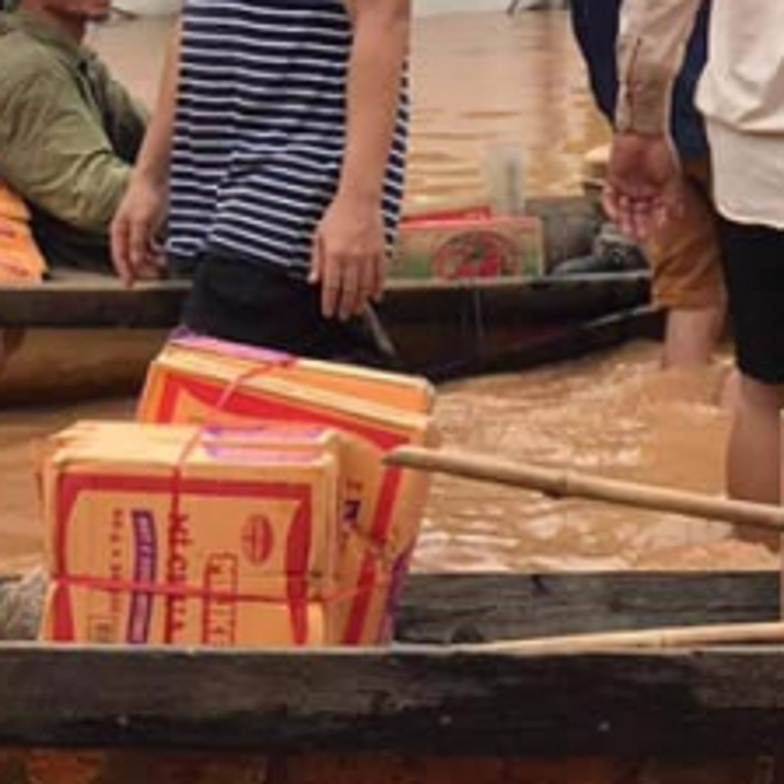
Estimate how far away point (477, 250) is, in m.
9.445
